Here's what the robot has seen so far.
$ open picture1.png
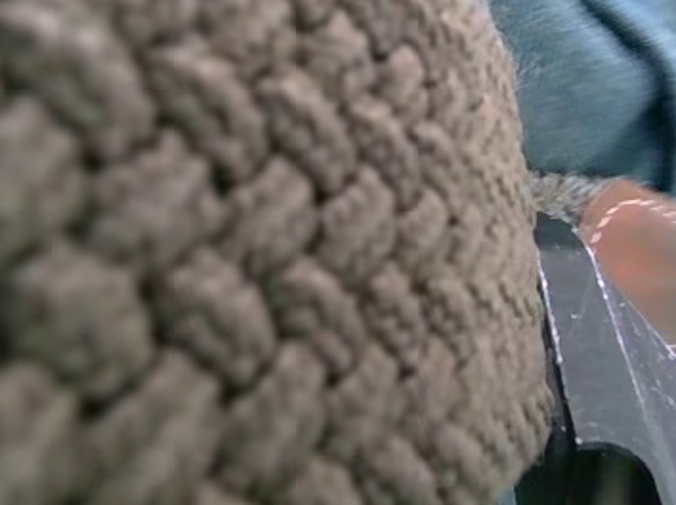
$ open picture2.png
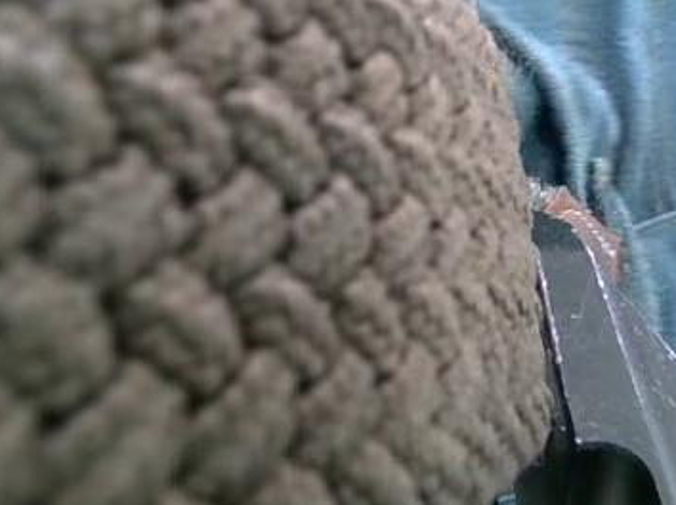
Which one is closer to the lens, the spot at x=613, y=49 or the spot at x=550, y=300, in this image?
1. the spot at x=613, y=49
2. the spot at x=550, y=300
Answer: 2. the spot at x=550, y=300
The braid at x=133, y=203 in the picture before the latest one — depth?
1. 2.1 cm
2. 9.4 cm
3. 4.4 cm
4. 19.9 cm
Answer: 3. 4.4 cm
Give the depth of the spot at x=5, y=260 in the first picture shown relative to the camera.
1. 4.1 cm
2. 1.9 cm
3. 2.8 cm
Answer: 1. 4.1 cm
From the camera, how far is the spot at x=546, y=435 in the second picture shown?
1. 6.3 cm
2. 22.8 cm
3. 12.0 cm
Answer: 1. 6.3 cm
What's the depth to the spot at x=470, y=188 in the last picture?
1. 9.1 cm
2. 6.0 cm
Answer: 2. 6.0 cm
